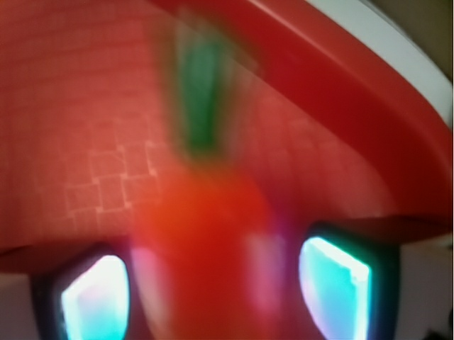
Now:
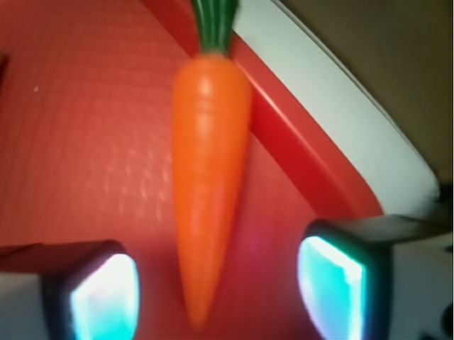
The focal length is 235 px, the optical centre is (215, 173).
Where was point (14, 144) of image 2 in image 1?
out of view
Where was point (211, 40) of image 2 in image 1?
moved
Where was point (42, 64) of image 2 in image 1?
out of view
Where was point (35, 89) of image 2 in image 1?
out of view
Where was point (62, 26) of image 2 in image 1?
out of view
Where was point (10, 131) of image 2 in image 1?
out of view
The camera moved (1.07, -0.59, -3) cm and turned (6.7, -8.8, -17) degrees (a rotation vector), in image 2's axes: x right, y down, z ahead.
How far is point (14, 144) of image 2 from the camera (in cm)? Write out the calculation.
Match in image 1: out of view, so can't triangulate
Estimated depth: about 10.2 cm
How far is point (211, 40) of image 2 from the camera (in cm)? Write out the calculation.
Match in image 1: it moved, so can't triangulate
Estimated depth: about 8.1 cm
